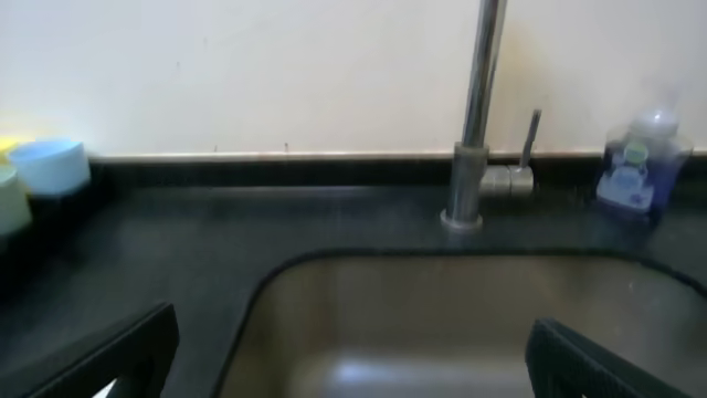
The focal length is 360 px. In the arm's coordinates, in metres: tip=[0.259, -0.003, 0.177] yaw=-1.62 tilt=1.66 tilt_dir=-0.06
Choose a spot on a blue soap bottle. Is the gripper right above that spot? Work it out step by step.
Blue soap bottle: pixel (639, 166)
Spot straight below the gripper: below the image
Error right in the image ≈ 0.260 m
Error up in the image ≈ 0.273 m
Image right, in the arm's axes = (cos(yaw), sin(yaw)) = (cos(-1.62), sin(-1.62)) = (-0.049, -0.999)
Image up, in the arm's axes = (-sin(yaw), cos(yaw)) = (0.999, -0.049)
Move = error right · image right + error up · image up = 0.260 · (-0.049, -0.999) + 0.273 · (0.999, -0.049) = (0.260, -0.273) m
Target = tip + move = (0.259, -0.003) + (0.260, -0.273) = (0.519, -0.276) m
Length of the move = √(0.260² + (-0.273)²) = 0.377 m
Lined up (within 0.02 m)? 0.377 ≥ 0.02, so no
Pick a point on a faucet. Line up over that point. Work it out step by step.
Faucet: pixel (476, 111)
Spot straight below the gripper: below the image
Error right in the image ≈ 0.094 m
Error up in the image ≈ 0.267 m
Image right, in the arm's axes = (cos(yaw), sin(yaw)) = (cos(-1.62), sin(-1.62)) = (-0.049, -0.999)
Image up, in the arm's axes = (-sin(yaw), cos(yaw)) = (0.999, -0.049)
Move = error right · image right + error up · image up = 0.094 · (-0.049, -0.999) + 0.267 · (0.999, -0.049) = (0.262, -0.107) m
Target = tip + move = (0.259, -0.003) + (0.262, -0.107) = (0.521, -0.110) m
Length of the move = √(0.262² + (-0.107)²) = 0.283 m
Lined up before moving (within 0.02 m)? 0.283 ≥ 0.02, so no
